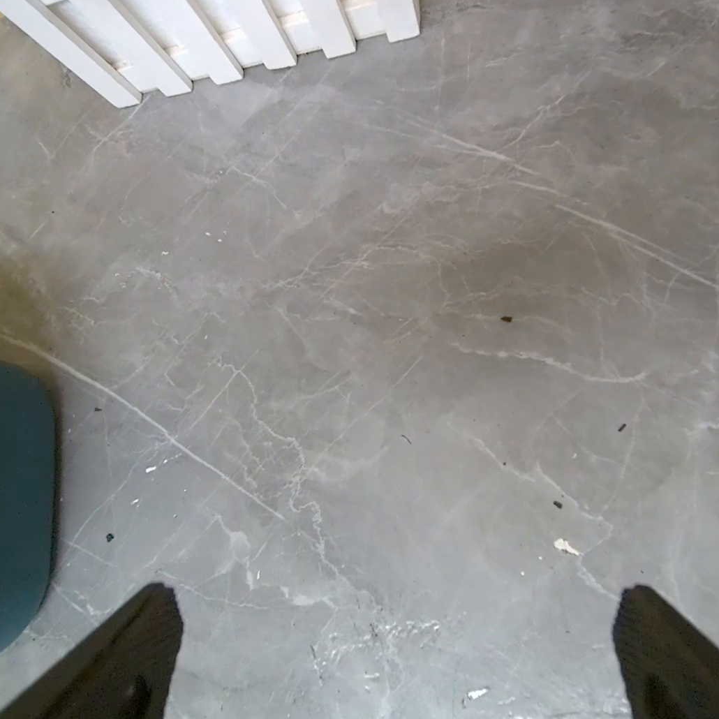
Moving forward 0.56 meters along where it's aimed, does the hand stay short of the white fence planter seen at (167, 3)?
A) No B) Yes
A
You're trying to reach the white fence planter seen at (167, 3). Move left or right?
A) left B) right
A
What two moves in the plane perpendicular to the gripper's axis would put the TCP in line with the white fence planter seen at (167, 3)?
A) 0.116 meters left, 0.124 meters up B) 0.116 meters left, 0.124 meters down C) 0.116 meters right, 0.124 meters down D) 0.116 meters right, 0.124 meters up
A
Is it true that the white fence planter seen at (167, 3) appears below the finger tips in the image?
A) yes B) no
B
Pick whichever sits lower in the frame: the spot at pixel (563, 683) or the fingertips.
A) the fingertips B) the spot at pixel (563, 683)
B
